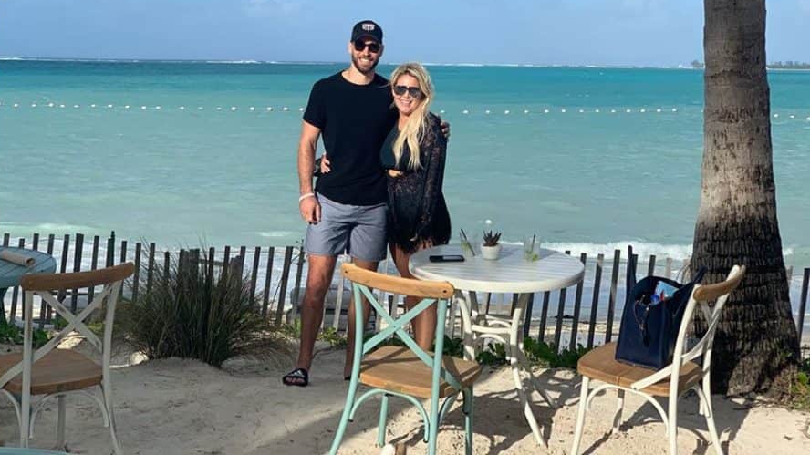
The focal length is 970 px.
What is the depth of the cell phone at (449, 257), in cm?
479.7
